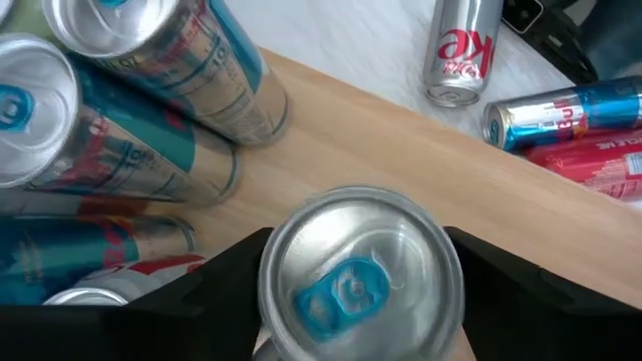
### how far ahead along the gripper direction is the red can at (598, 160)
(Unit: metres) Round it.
0.17 metres

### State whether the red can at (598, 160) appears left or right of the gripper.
right

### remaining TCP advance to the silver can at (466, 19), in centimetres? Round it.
25 centimetres

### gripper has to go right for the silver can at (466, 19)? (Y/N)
Y

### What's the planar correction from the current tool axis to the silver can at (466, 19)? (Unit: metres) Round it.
right: 0.13 metres; up: 0.10 metres

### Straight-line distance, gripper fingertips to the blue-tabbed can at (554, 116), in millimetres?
287 millimetres

